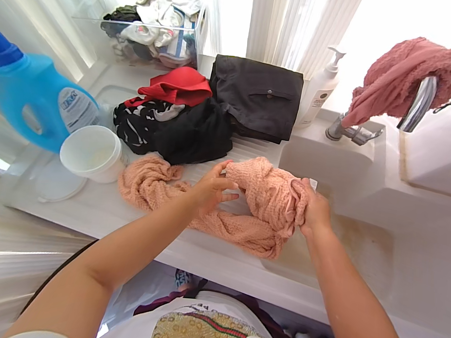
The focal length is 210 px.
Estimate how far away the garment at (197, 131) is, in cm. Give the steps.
Opposite edges: (158, 152), (228, 115)
Physical size: about 21.0 cm
Size in the image = sqrt((228 - 158)^2 + (152 - 115)^2) = 79 px
Distance = focal length * physical size / size in the image = 210 * 21.0 / 79 = 55.8 cm
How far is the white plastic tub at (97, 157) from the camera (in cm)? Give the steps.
Opposite edges: (59, 157), (126, 157)
Physical size: about 17.1 cm
Size in the image = 126 - 59 = 67 px
Distance = focal length * physical size / size in the image = 210 * 17.1 / 67 = 53.6 cm
